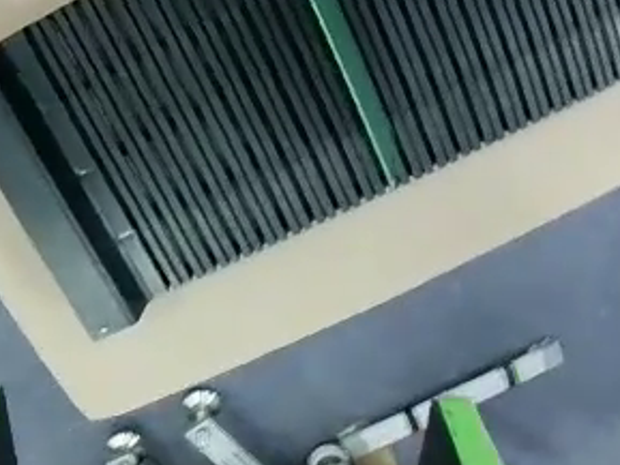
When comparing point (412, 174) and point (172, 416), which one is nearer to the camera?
point (412, 174)

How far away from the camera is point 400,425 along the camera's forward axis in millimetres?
1684

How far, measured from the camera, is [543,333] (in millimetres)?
1670

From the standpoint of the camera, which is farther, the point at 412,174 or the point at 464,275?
the point at 464,275

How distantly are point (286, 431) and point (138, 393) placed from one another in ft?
3.999

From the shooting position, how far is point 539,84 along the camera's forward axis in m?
0.443

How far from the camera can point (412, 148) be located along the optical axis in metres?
0.448

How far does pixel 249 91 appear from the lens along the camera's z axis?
0.421 m

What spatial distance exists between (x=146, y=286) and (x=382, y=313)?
45.82 inches

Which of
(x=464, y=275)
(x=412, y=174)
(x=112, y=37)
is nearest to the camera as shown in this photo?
(x=112, y=37)

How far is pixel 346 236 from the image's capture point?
0.485 m

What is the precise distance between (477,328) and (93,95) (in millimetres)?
1350

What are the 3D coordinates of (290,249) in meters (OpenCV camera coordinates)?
(-0.012, 0.011, 0.483)

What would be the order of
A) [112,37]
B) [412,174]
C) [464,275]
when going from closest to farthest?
[112,37] → [412,174] → [464,275]

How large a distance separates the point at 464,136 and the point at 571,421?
5.113 ft

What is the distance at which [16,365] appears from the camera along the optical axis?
151.5 centimetres

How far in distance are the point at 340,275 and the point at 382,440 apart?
4.194 ft

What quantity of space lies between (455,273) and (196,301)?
1140 millimetres

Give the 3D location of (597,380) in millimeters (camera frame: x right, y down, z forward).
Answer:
(695, 356, 1757)

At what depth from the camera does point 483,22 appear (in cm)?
42.4

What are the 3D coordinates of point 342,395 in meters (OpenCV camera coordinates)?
(0.074, 0.354, 1.664)

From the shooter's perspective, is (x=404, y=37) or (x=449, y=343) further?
(x=449, y=343)

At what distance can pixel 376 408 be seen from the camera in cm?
169.7
